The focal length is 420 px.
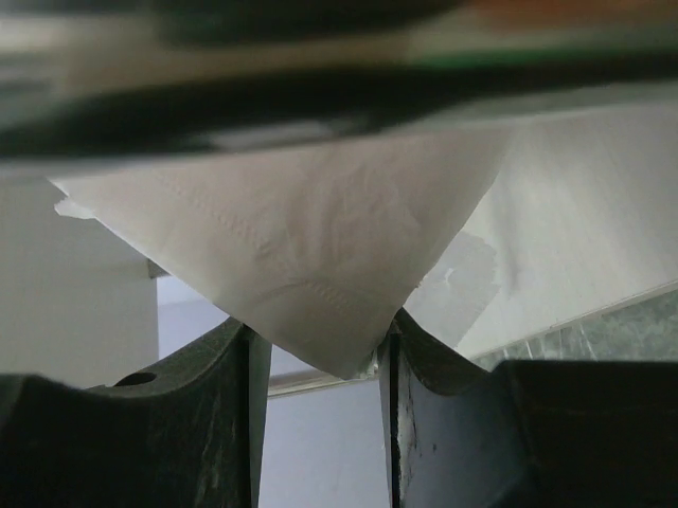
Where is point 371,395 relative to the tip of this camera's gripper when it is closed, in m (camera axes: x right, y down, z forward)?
(0.050, 0.260, 0.647)

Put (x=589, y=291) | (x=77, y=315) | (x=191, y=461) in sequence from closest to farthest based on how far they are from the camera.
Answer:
(x=191, y=461) < (x=589, y=291) < (x=77, y=315)

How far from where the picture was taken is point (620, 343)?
225 millimetres

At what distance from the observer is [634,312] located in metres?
0.21

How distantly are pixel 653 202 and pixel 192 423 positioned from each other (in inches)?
5.29

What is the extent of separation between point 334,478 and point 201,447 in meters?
0.78

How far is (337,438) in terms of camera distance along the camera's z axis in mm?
769

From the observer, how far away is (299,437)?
0.77m

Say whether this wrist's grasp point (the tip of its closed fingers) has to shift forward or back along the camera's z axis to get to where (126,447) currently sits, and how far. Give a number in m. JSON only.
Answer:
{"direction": "back", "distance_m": 0.100}

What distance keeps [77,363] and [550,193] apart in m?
0.35

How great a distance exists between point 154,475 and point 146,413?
0.01 meters

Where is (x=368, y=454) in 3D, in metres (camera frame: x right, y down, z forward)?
(0.039, 0.375, 0.763)

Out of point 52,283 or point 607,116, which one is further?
point 52,283

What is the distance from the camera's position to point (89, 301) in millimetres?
349

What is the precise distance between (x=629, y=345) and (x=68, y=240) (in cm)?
39.1

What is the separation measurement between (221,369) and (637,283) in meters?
0.13

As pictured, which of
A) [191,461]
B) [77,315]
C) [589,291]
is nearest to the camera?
[191,461]

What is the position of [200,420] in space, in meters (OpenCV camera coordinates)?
(-0.023, 0.027, 0.065)

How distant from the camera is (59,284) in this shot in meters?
0.31

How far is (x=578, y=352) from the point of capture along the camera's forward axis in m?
0.26

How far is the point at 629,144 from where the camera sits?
0.12 meters

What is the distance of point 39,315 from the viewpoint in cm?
28.2

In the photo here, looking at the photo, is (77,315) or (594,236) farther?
(77,315)

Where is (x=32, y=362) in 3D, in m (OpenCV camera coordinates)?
(-0.205, 0.073, 0.269)

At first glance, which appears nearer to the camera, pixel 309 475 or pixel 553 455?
pixel 553 455

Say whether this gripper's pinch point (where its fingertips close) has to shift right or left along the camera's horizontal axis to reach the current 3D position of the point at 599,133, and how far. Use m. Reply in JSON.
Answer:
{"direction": "right", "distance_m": 0.086}

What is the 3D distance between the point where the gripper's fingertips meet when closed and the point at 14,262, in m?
0.24
